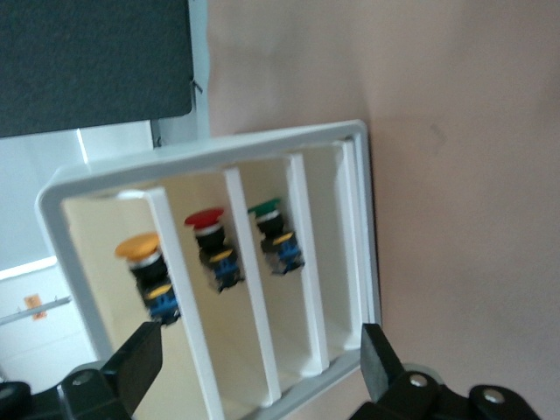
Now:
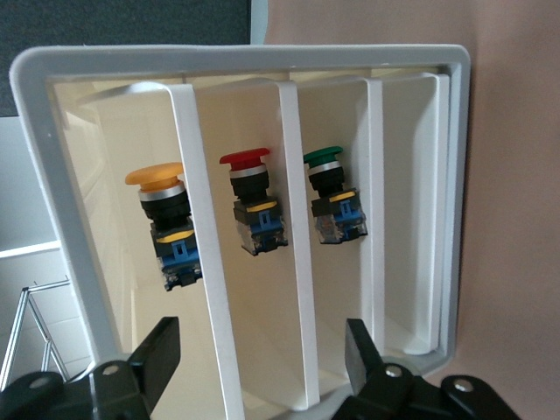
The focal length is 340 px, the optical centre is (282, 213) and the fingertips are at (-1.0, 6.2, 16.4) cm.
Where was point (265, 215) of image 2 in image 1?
[224, 261]
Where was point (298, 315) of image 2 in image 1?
[257, 332]
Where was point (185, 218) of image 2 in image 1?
[164, 276]
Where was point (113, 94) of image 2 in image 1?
[106, 198]
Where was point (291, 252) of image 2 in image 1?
[247, 287]
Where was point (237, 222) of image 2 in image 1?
[203, 267]
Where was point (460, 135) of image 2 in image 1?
[365, 182]
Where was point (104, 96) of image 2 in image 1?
[99, 200]
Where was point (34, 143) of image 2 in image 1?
[55, 246]
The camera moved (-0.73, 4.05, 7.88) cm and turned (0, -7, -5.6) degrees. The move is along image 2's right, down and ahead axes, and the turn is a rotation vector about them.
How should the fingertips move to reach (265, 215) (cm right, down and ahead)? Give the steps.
Match in image 1: (224, 261)
Lens distortion: small
Without the rotation = (224, 261) rotated by (0, 7, 5.6) degrees = (262, 257)
Parallax in y = 257 − 215 = 42 px
Pixels from centre = 257 − 213 = 44 px
Depth = (focal length × move down − pixels from centre × move ahead) ÷ parallax = (340 × 4.05 − 44 × 7.88) ÷ 42 = (1377 − 346.72) ÷ 42 = 1030.28 ÷ 42 = 24.5 cm
Right of the camera = (x − centre x) × depth ÷ focal length = (265 − 282) × 24.5 ÷ 340 = -1.2 cm
Down from the camera = (y − centre y) × depth ÷ focal length = (215 − 213) × 24.5 ÷ 340 = 0.1 cm
Offset = (right, down, depth) − fingertips = (-1.2, 0.1, 24.5) − (-1.0, 6.2, 16.4) = (-0.2, -6.1, 8.1) cm
If I closed now, would that point be between the fingertips? no
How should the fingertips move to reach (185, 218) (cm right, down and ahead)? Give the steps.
Match in image 1: (164, 276)
Lens distortion: small
Without the rotation = (164, 276) rotated by (0, 7, 5.6) degrees = (203, 264)
Parallax in y = 264 − 218 = 46 px
Pixels from centre = 264 − 213 = 51 px
Depth = (focal length × move down − pixels from centre × move ahead) ÷ parallax = (340 × 4.05 − 51 × 7.88) ÷ 46 = (1377 − 401.88) ÷ 46 = 975.12 ÷ 46 = 21.2 cm
Right of the camera = (x − centre x) × depth ÷ focal length = (185 − 282) × 21.2 ÷ 340 = -6.0 cm
Down from the camera = (y − centre y) × depth ÷ focal length = (218 − 213) × 21.2 ÷ 340 = 0.3 cm
Offset = (right, down, depth) − fingertips = (-6.0, 0.3, 21.2) − (-1.0, 6.2, 16.4) = (-5.0, -5.9, 4.8) cm
If I closed now, would that point be between the fingertips? no
